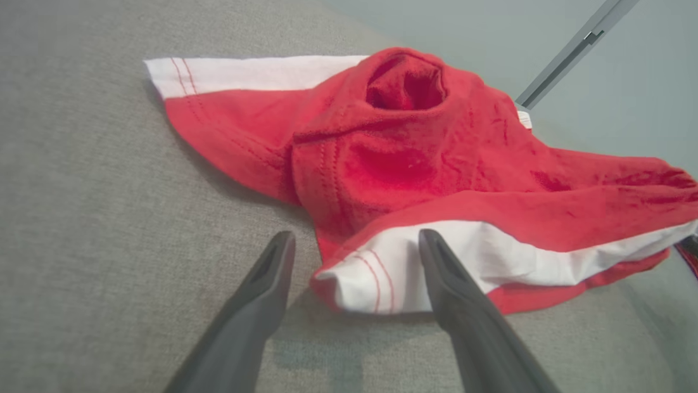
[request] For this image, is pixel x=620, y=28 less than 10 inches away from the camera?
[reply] no
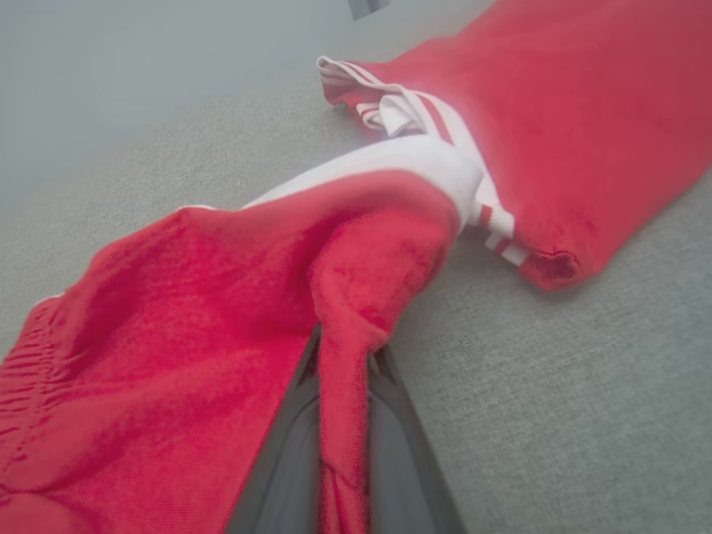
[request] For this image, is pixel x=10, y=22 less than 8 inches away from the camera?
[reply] no
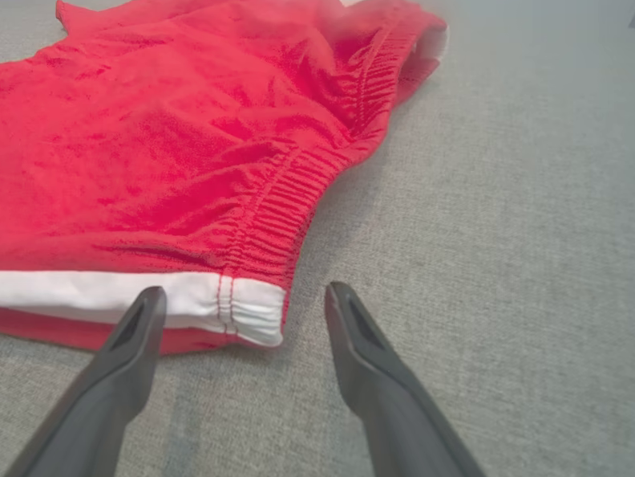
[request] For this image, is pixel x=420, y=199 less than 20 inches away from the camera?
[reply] yes
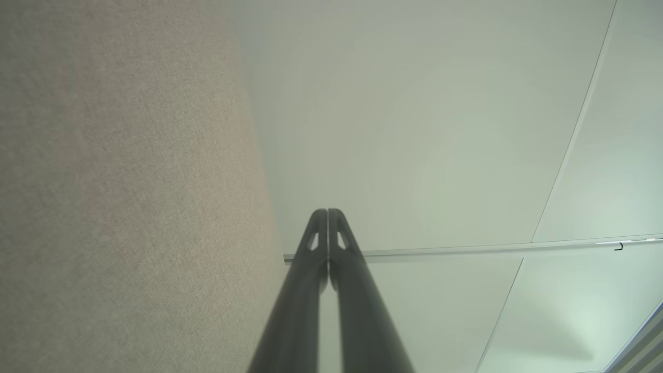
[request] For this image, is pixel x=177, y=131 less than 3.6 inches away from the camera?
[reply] no
